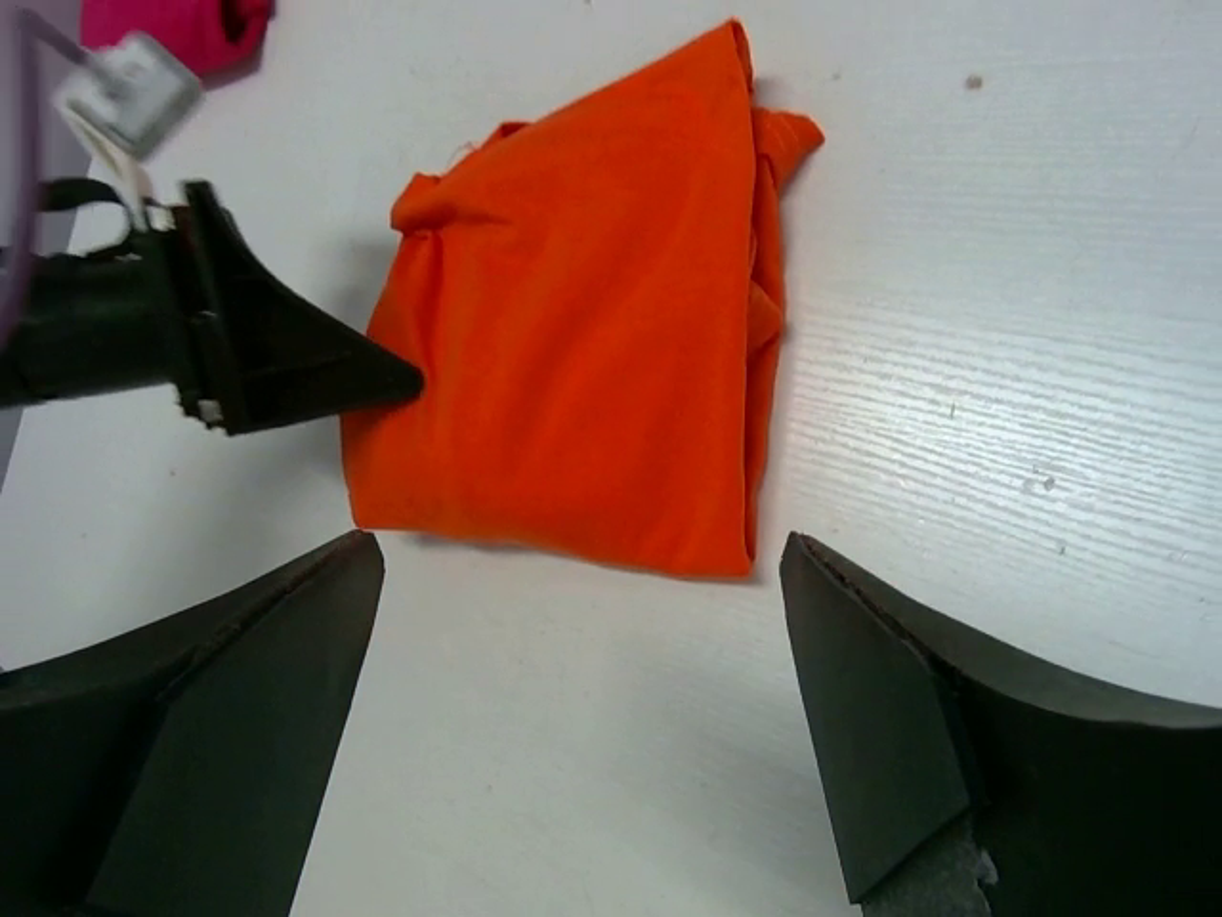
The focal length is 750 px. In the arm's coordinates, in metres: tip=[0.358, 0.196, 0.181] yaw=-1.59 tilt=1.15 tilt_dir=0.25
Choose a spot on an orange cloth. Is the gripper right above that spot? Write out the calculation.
Orange cloth: pixel (583, 297)
Spot straight below the gripper: (812, 583)
Offset right in the image: about -0.081 m
Offset up in the image: about 0.120 m
Image right, in the arm's axes = (cos(yaw), sin(yaw)) = (cos(-1.59), sin(-1.59)) = (-0.019, -1.000)
Image up, in the arm's axes = (-sin(yaw), cos(yaw)) = (1.000, -0.019)
Move = offset right * image right + offset up * image up = -0.081 * (-0.019, -1.000) + 0.120 * (1.000, -0.019) = (0.122, 0.079) m
Target = tip + move = (0.358, 0.196) + (0.122, 0.079) = (0.480, 0.275) m
Distance to move = sqrt(0.122^2 + 0.079^2) = 0.145 m
Lined up (within 0.02 m)? 0.145 >= 0.02, so no
